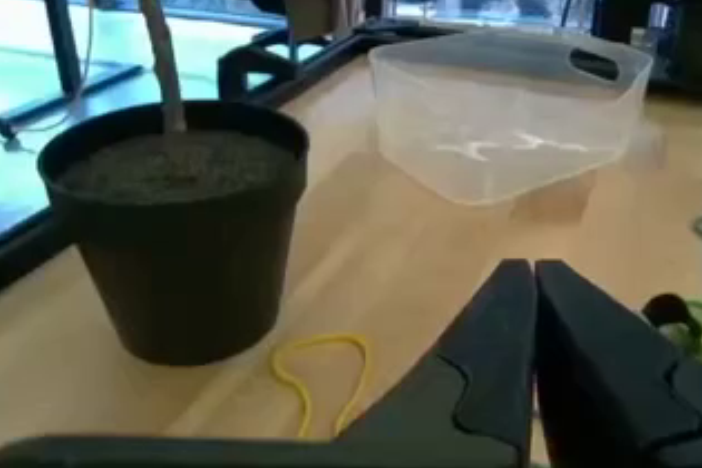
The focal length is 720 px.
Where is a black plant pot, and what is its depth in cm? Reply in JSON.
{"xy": [186, 259], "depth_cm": 30.5}
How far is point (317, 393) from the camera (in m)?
0.33
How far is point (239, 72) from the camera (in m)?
0.68
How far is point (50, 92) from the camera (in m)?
3.08
